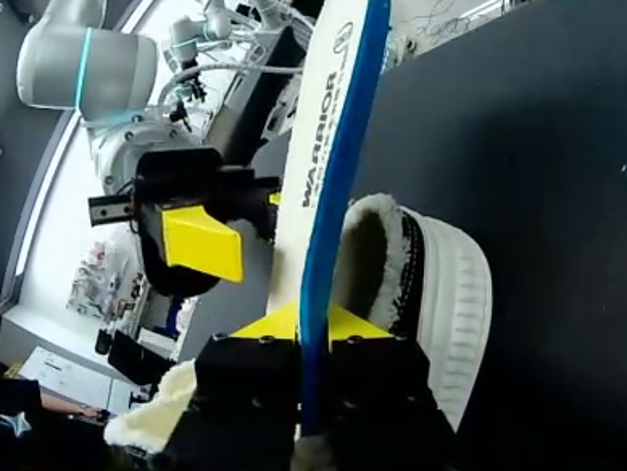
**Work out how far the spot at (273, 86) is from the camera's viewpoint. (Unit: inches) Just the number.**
46.2

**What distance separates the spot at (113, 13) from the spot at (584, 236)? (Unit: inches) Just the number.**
203.8

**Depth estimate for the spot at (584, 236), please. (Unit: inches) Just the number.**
3.9

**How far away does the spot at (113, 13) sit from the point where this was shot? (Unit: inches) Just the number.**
130.0

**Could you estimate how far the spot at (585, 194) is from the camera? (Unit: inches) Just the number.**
4.0

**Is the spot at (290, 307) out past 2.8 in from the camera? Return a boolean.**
True

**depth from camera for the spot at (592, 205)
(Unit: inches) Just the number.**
3.9

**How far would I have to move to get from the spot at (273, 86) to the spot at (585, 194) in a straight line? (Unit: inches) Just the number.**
48.3

